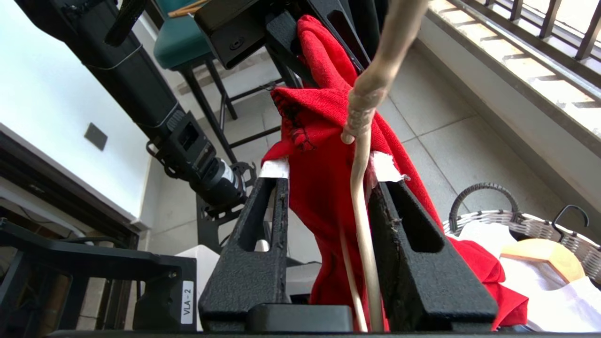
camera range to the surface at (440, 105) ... 129.0 centimetres
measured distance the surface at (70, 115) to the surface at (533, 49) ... 167.8 centimetres
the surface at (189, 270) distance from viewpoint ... 31.1 centimetres
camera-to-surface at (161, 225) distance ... 144.5 centimetres
